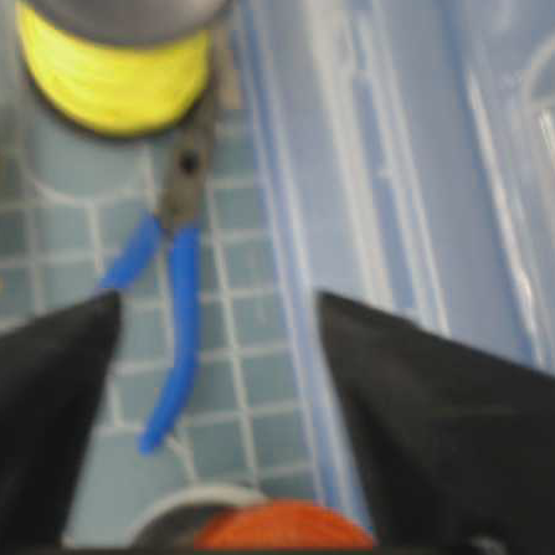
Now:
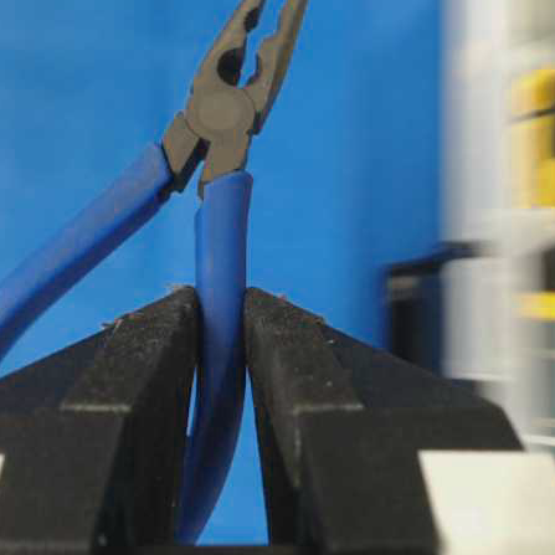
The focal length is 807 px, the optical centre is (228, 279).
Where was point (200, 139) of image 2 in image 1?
moved
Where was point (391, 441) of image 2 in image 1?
on the gripper
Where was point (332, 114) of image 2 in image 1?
out of view
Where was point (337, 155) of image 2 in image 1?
out of view
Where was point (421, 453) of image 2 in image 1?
on the gripper
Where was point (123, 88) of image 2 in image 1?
out of view
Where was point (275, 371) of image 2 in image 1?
on the gripper
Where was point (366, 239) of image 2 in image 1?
out of view
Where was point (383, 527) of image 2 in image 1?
on the gripper
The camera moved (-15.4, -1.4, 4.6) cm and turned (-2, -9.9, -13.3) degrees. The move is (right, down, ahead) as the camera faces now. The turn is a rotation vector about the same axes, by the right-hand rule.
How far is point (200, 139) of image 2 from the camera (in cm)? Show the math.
Same point in image 1: it moved, so can't triangulate
Depth by eye: about 14.8 cm
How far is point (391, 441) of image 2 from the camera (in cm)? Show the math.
Same point in image 1: it moves with the camera, so can't triangulate
Depth by eye: about 8.0 cm
